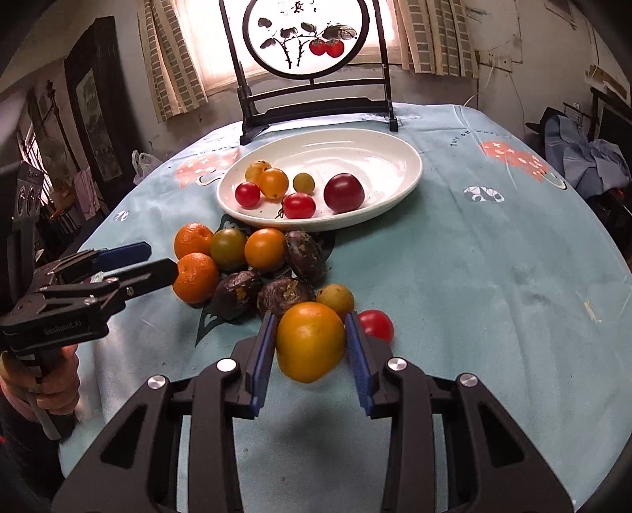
- foreground pick, the yellow-orange tomato near 309,347 vs the white plate near 394,197: the yellow-orange tomato
- the tablecloth near 473,295 depth (from camera): 151mm
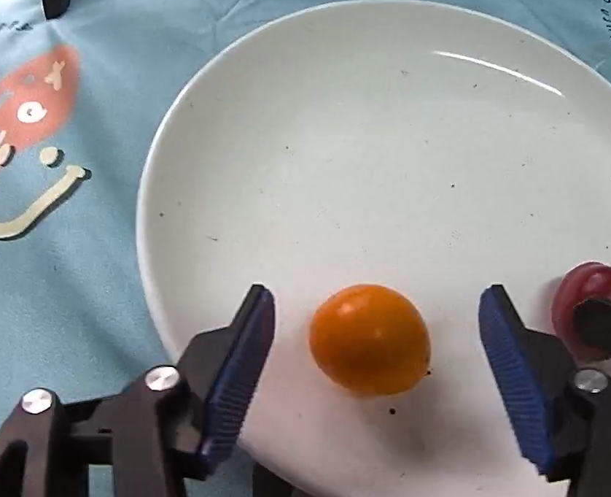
- foreground pick, the large white plate near 419,124 vs the orange near 370,339: the orange
- the point at 110,266 depth (from camera): 178mm
